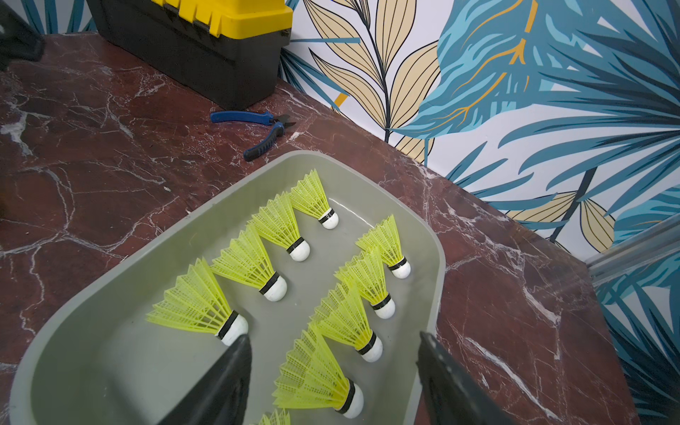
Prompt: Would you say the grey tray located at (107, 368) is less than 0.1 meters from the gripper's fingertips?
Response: no

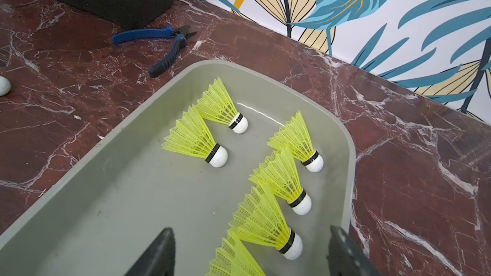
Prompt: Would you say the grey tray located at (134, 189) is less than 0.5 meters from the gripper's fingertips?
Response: yes

